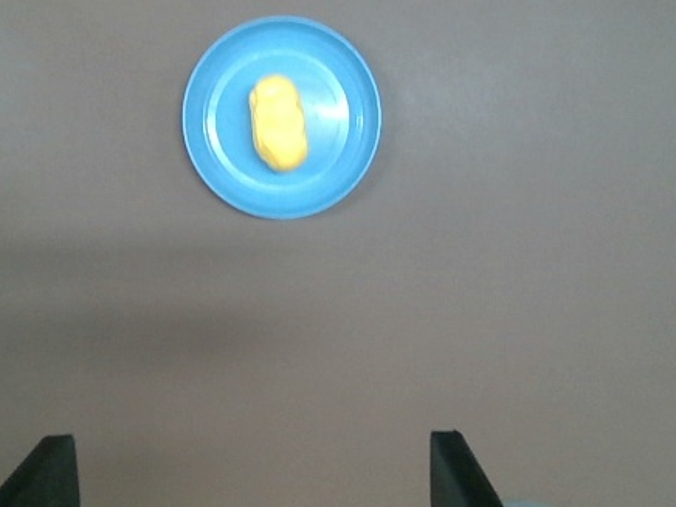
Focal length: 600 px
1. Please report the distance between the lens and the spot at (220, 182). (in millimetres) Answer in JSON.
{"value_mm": 600}
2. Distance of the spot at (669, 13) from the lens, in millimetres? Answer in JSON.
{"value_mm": 614}
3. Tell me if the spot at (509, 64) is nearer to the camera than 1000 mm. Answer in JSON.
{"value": true}
